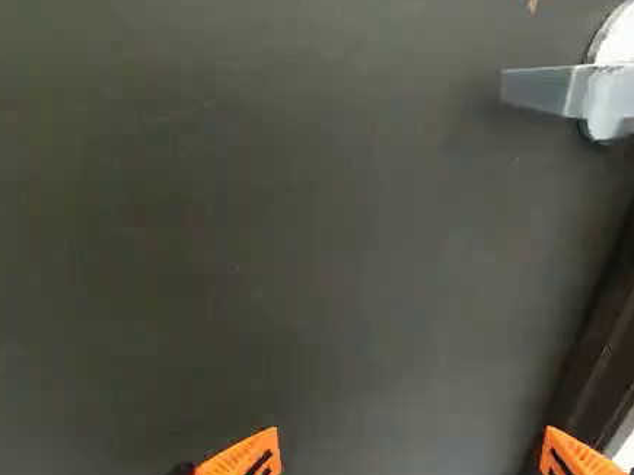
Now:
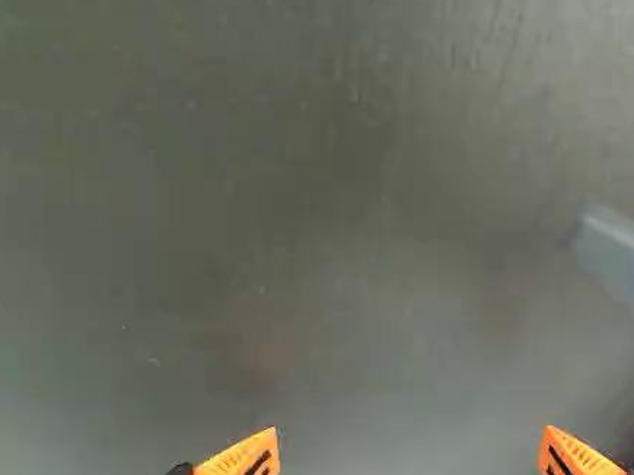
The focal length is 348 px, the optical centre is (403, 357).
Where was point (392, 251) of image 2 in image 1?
[395, 151]
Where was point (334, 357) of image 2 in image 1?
[376, 250]
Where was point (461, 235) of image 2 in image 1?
[432, 126]
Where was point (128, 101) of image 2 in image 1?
[232, 94]
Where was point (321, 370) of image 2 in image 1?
[369, 265]
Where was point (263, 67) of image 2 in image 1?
[303, 51]
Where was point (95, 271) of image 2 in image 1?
[219, 225]
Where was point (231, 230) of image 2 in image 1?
[299, 166]
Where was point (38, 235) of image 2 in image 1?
[181, 207]
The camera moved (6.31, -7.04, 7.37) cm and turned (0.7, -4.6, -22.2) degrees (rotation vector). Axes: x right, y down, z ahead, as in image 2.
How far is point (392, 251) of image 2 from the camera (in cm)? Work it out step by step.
Same point in image 1: (395, 151)
Lens distortion: small
Without the rotation = (395, 151) rotated by (-0.7, 4.6, 22.2) degrees = (500, 172)
Parallax in x = 500 - 392 = 108 px
Pixels from centre = 500 - 403 = 97 px
Depth = (focal length * move right - pixels from centre * move ahead) / parallax = (348 * 6.31 - 97 * 7.37) / 108 = (2195.88 - 714.89) / 108 = 1480.99 / 108 = 13.7 cm
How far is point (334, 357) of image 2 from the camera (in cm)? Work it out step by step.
Same point in image 1: (376, 250)
Lens distortion: small
Without the rotation = (376, 250) rotated by (-0.7, 4.6, 22.2) degrees = (445, 257)
Parallax in x = 445 - 334 = 111 px
Pixels from centre = 445 - 403 = 42 px
Depth = (focal length * move right - pixels from centre * move ahead) / parallax = (348 * 6.31 - 42 * 7.37) / 111 = (2195.88 - 309.54) / 111 = 1886.34 / 111 = 17.0 cm
